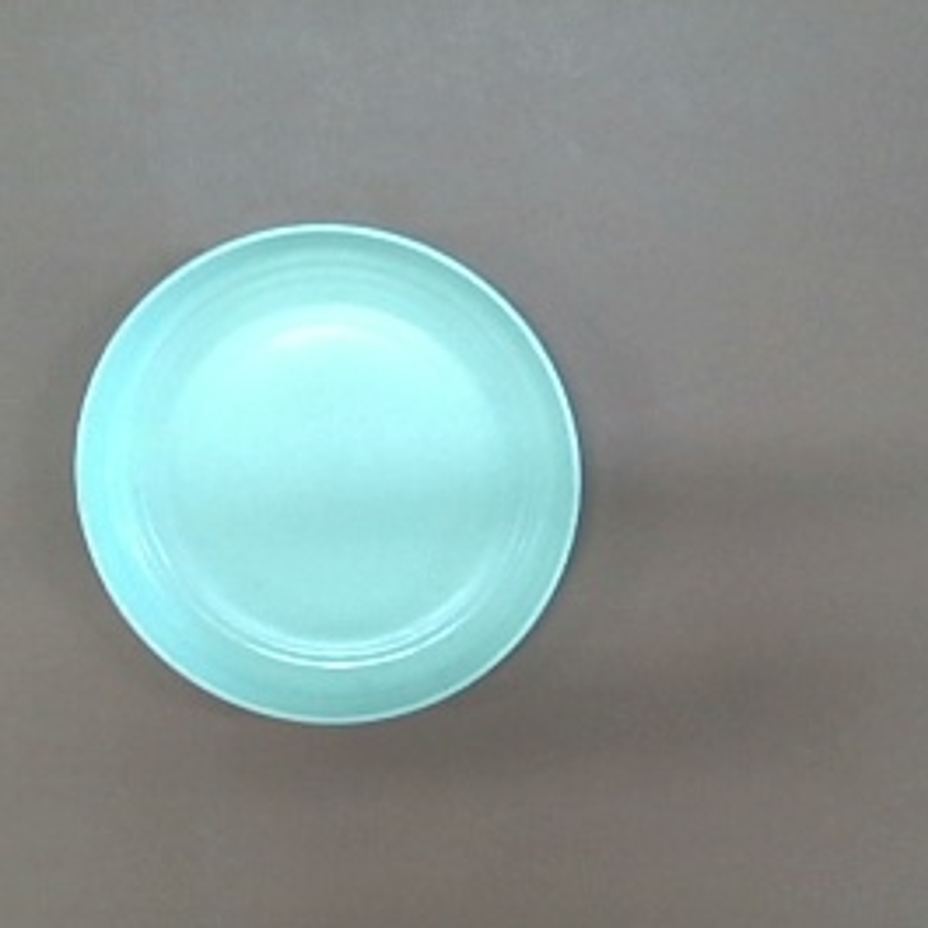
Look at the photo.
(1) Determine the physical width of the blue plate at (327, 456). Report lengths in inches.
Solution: The span of the blue plate at (327, 456) from edge to edge is 7.7 inches.
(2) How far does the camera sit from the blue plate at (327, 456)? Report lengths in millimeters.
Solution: The blue plate at (327, 456) is at a depth of 544 millimeters.
